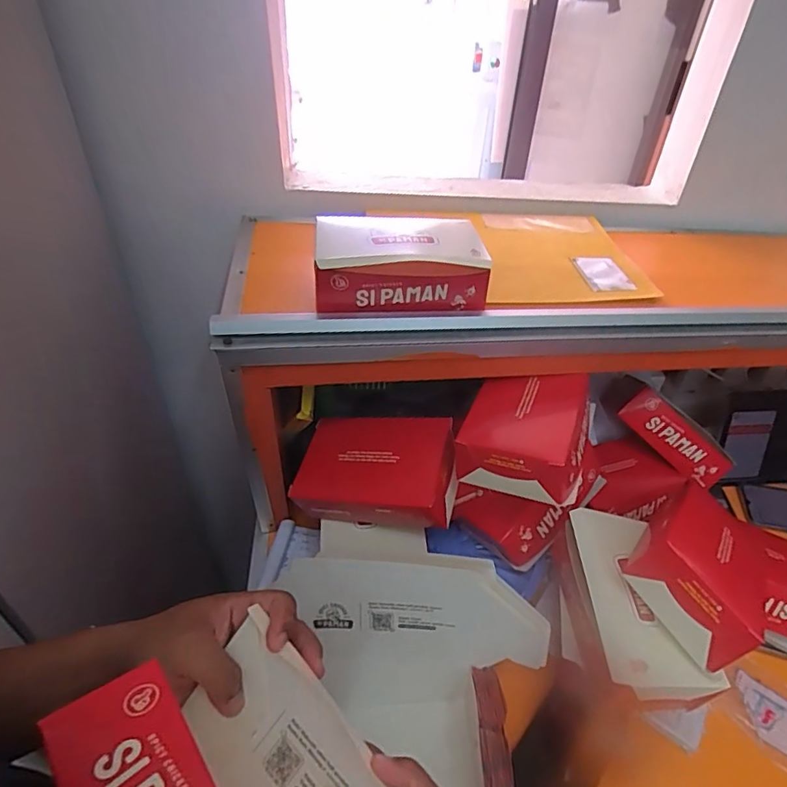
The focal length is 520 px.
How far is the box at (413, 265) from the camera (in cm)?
56.5
